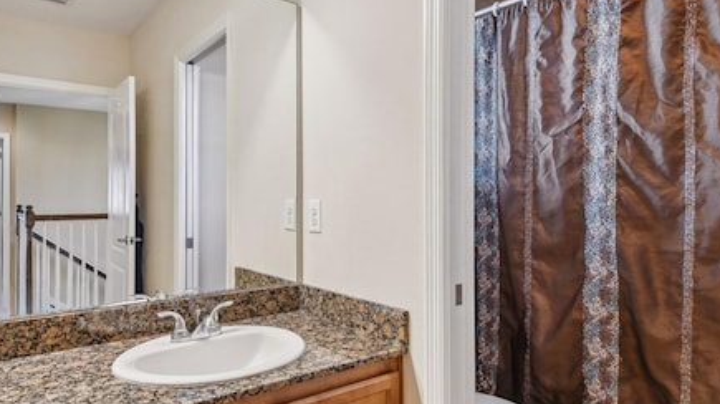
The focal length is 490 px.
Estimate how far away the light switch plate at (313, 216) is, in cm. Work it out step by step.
Opposite edges: (313, 198), (313, 233)
Real span ≈ 12.0 cm
Apparent span = 233 - 198 = 35 px
Distance = focal length × real span / apparent span = 490 × 12.0 / 35 = 168.0 cm
